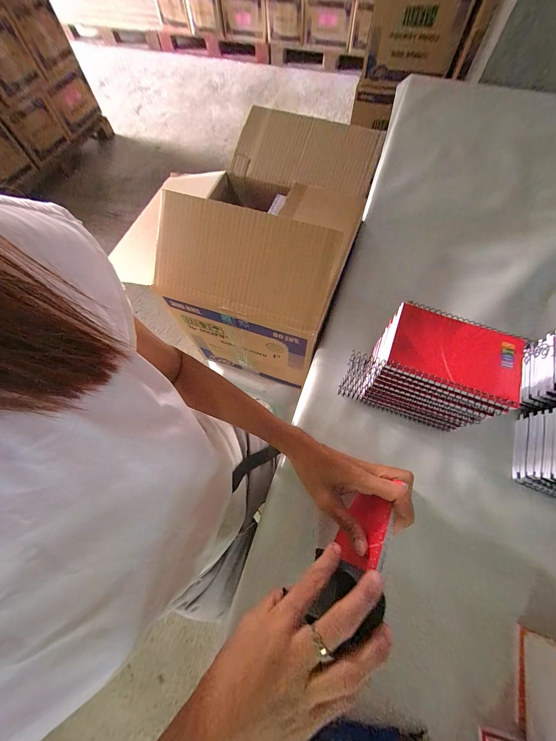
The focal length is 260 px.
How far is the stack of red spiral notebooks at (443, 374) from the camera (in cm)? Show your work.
Edge pixels: (351, 356), (517, 409)
True size ≈ 22.5 cm
Size in the image = sqrt((517 - 351)^2 + (409 - 356)^2) = 174 px
Distance from the camera = focal length * true size / size in the image = 260 * 22.5 / 174 = 33.6 cm
